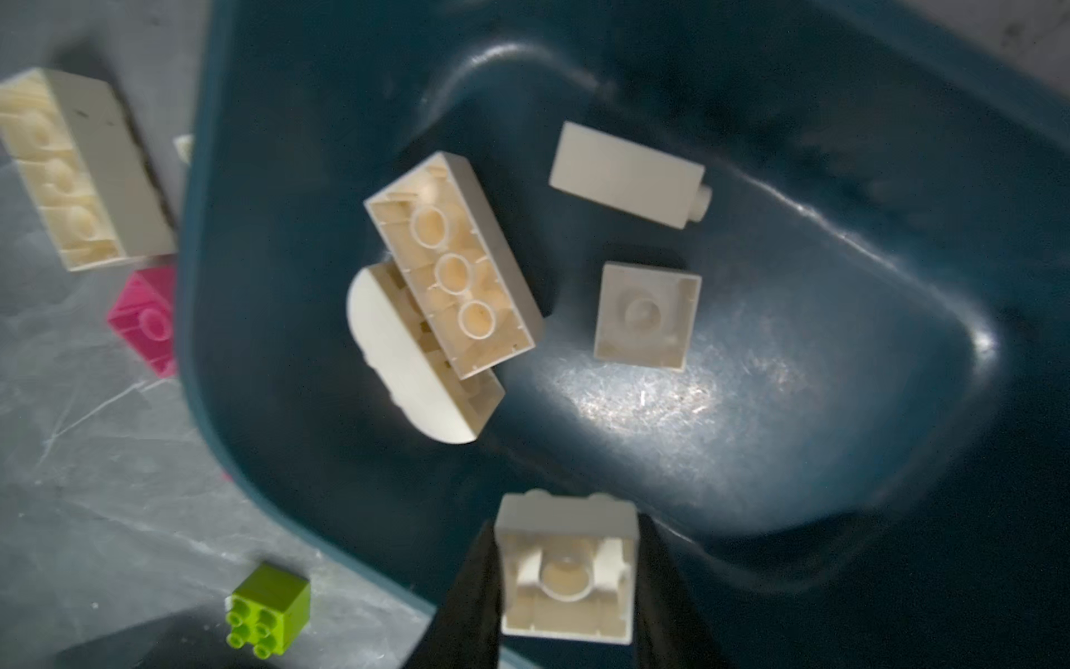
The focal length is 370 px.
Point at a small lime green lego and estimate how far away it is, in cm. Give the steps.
Pixel: (269, 602)
Endpoints: (229, 596), (303, 627)
Size in the image = √((303 − 229)² + (627 − 596)²) = 80 px
Actual size ≈ 4.2 cm
Distance from the camera = focal length × actual size ÷ size in the image = 370 × 4.2 ÷ 80 = 19.4 cm
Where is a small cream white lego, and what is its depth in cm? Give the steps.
Pixel: (648, 300)
Endpoints: (639, 365), (653, 267)
Size in the image = √((653 − 639)² + (365 − 267)²) = 99 px
Actual size ≈ 3.1 cm
Distance from the camera = focal length × actual size ÷ size in the image = 370 × 3.1 ÷ 99 = 11.6 cm
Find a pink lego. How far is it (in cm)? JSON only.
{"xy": [139, 316], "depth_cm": 15.6}
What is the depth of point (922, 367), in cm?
13.2
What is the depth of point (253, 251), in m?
0.105
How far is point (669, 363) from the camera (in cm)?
12.9
